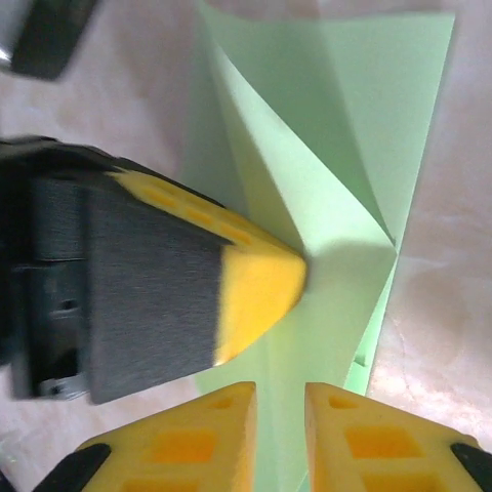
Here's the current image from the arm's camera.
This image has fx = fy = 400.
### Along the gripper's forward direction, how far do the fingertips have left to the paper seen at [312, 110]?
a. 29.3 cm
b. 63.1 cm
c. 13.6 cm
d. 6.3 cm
d

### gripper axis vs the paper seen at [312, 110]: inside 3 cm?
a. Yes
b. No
b

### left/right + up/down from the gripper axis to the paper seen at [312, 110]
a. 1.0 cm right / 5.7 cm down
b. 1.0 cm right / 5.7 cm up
b

